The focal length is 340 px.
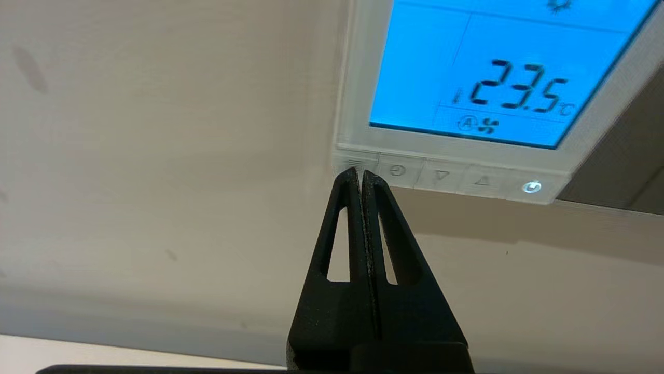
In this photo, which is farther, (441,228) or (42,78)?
(441,228)

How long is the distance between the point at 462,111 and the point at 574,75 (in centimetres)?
3.1

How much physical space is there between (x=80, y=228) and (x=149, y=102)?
0.349ft

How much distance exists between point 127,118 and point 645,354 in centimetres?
35.0

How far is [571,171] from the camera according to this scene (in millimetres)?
116

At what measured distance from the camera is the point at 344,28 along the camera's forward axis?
105mm

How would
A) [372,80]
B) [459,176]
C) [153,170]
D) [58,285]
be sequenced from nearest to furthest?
[372,80], [459,176], [153,170], [58,285]

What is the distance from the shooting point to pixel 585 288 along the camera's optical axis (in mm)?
192

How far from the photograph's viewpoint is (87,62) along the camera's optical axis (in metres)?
0.120

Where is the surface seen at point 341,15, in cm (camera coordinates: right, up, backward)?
(0.3, 5.4, -10.2)

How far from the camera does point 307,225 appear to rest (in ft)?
0.561

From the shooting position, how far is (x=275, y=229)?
174mm

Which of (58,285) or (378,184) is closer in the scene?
(378,184)

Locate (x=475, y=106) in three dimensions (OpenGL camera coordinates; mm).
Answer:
(44, 26, -104)

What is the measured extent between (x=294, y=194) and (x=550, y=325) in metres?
0.196

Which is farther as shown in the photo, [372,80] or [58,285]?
[58,285]

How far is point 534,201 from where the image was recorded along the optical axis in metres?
0.126

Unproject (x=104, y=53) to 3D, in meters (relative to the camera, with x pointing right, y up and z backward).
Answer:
(-0.080, 0.049, -0.117)

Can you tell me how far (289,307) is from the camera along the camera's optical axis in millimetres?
230

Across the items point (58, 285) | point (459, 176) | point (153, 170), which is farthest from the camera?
point (58, 285)

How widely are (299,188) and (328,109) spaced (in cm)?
4.3

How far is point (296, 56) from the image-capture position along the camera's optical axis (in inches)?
4.42

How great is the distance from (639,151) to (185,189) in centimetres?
17.9
